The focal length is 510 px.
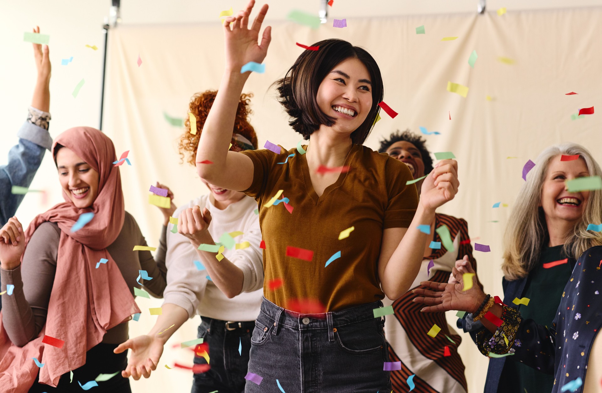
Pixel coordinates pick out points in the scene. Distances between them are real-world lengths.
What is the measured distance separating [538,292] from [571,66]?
145 cm

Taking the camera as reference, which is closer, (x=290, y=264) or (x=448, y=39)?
(x=290, y=264)

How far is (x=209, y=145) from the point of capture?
972 mm

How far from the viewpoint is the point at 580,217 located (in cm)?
175

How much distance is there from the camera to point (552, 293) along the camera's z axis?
5.55ft

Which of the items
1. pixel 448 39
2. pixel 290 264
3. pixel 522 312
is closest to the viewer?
pixel 290 264

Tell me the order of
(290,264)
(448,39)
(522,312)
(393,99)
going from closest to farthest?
(290,264) < (522,312) < (448,39) < (393,99)

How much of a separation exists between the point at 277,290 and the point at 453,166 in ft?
1.45

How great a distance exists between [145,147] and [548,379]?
228cm

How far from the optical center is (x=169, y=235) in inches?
80.4

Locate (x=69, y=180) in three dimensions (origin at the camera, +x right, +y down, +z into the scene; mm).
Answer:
(-839, -57, 1859)

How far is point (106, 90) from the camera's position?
9.59 feet

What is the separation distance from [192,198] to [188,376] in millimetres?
1022

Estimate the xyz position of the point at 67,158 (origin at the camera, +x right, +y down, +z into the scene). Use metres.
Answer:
(-0.84, -0.14, 1.85)

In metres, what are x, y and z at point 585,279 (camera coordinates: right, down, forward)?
(0.68, 0.20, 1.23)

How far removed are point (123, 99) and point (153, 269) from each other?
4.22ft

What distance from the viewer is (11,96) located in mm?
3033

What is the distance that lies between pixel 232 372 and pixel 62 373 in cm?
54

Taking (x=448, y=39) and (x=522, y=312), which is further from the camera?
(x=448, y=39)

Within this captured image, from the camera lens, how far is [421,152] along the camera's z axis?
241cm

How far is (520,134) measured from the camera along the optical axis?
2.67 meters

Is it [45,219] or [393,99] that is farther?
[393,99]

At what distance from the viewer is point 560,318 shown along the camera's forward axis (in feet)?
4.34
